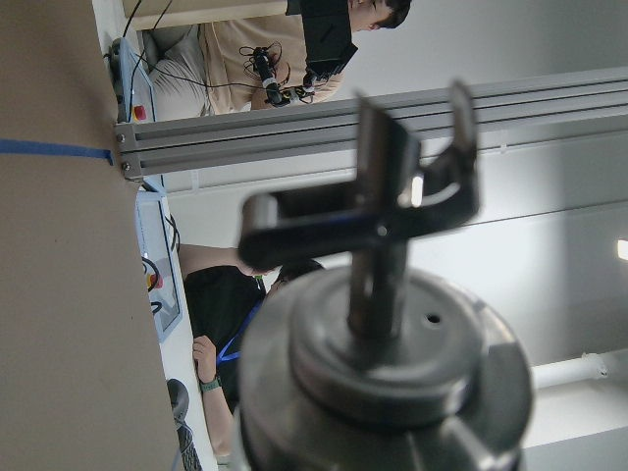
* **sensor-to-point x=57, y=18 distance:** 431 millimeters
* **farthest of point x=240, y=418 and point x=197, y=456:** Point x=197, y=456
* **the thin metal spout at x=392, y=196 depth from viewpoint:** 134 millimeters
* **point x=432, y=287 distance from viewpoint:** 169 millimeters
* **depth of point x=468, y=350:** 145 millimeters
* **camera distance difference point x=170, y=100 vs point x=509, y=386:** 1209 millimeters
